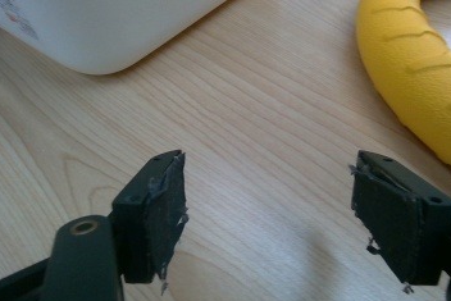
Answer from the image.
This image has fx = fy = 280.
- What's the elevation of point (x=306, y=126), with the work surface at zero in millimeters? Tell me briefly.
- Measured up from the work surface, point (x=306, y=126) is at 0 mm.
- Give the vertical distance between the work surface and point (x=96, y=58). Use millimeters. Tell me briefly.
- Measured up from the work surface, point (x=96, y=58) is at 21 mm.
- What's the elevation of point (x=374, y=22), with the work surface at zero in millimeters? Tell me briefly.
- Measured up from the work surface, point (x=374, y=22) is at 33 mm.
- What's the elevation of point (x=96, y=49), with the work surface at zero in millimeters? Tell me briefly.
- Measured up from the work surface, point (x=96, y=49) is at 26 mm.
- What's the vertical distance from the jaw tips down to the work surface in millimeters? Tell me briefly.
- The tool tip's height over the work surface is 30 mm.
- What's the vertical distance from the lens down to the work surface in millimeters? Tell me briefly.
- The lens's height over the work surface is 127 mm.
